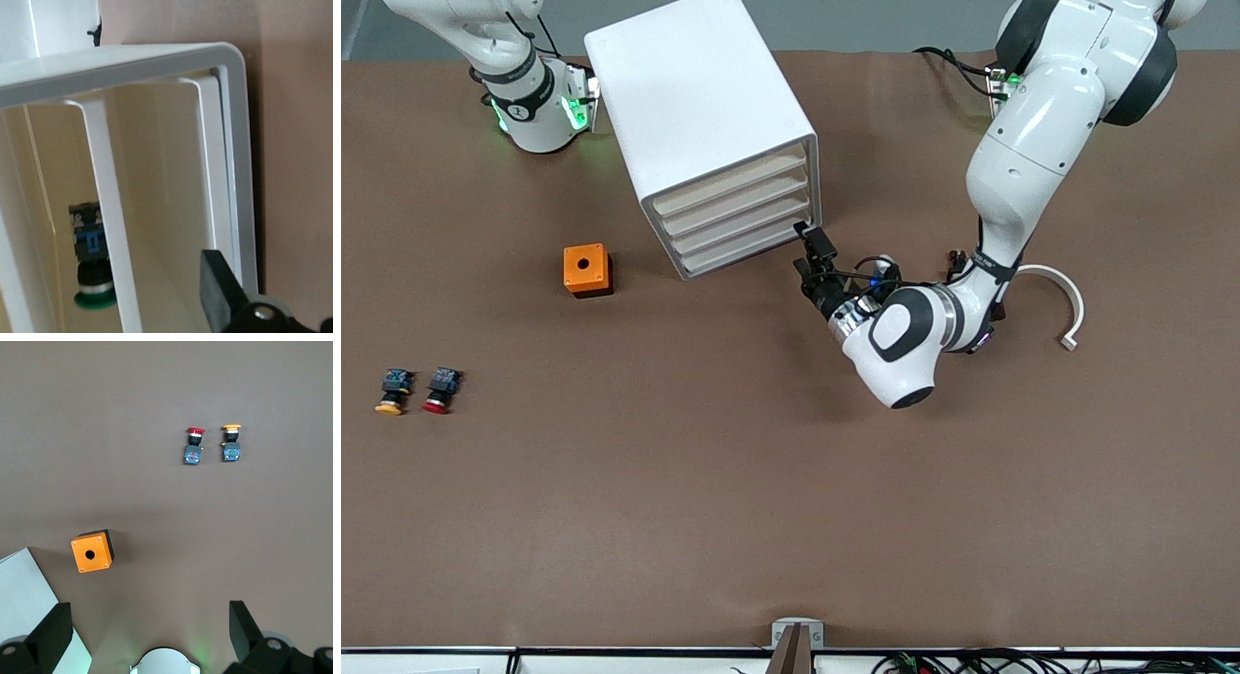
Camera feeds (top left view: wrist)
How far away along the pointing direction is the green-capped button at x=91, y=263 from the gripper fingertips? Answer: Around 0.126 m to go.
